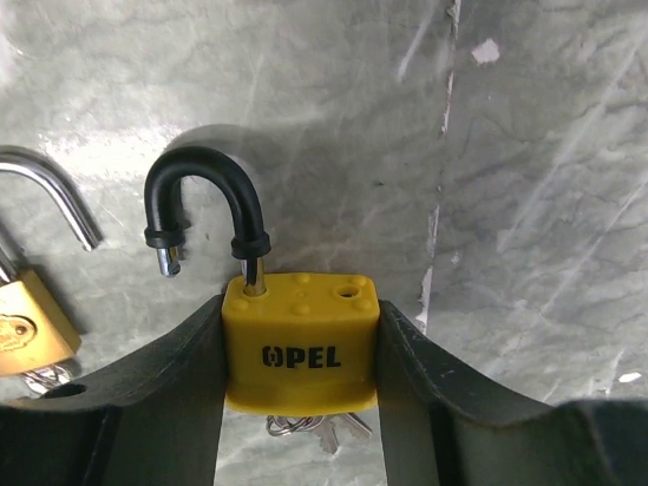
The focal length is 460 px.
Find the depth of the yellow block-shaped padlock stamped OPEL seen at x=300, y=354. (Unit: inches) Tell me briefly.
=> Close to 4.9 in.
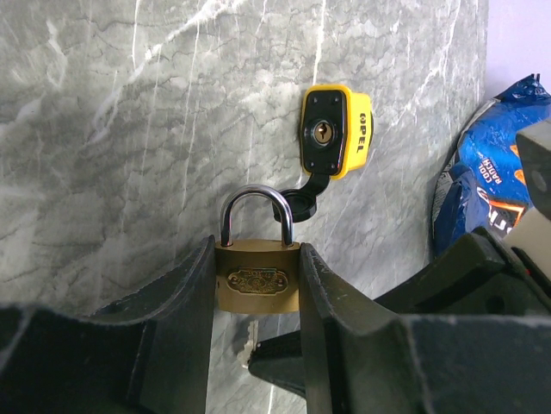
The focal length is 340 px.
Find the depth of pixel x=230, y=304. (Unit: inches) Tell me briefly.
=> Close to 5.6 in.
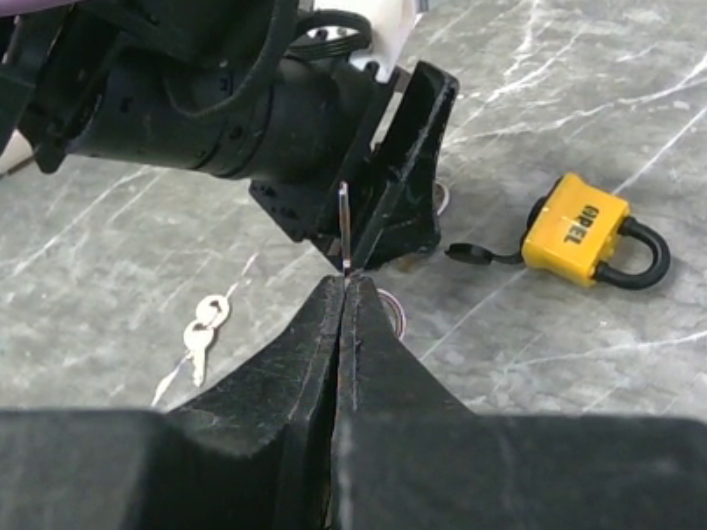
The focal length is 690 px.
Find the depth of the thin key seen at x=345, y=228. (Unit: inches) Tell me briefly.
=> Close to 11.8 in.
